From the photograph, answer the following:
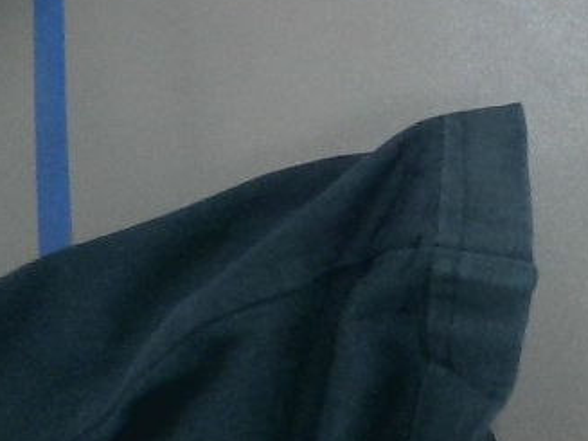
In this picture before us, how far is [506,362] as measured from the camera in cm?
20.1

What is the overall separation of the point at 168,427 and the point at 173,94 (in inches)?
3.94

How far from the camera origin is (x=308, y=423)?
21.1 centimetres

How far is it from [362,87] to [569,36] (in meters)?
0.07

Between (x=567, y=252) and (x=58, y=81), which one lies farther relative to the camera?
(x=58, y=81)

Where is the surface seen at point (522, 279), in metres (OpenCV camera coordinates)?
(0.056, 0.015, 0.201)

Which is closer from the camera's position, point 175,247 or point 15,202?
point 175,247

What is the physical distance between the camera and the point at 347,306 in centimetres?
21.3

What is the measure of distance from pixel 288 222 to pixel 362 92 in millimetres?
54

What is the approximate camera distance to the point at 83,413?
219 millimetres

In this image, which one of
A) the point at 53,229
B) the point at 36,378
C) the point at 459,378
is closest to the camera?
the point at 459,378

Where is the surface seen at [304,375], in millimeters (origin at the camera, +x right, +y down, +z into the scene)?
(3, 39, 214)

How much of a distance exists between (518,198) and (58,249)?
13.3 cm

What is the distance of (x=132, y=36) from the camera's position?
26.5 centimetres

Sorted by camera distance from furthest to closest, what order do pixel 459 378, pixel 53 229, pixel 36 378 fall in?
pixel 53 229 > pixel 36 378 > pixel 459 378

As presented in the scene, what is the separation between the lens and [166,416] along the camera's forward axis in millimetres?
215

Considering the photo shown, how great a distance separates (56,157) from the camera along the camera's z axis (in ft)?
0.85

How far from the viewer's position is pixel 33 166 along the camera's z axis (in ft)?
0.85

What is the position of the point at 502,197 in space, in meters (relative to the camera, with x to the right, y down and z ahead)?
(0.054, -0.006, 0.213)

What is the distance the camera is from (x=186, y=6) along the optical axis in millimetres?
265

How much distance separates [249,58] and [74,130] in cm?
5.8

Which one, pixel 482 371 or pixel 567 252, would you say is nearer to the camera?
pixel 482 371
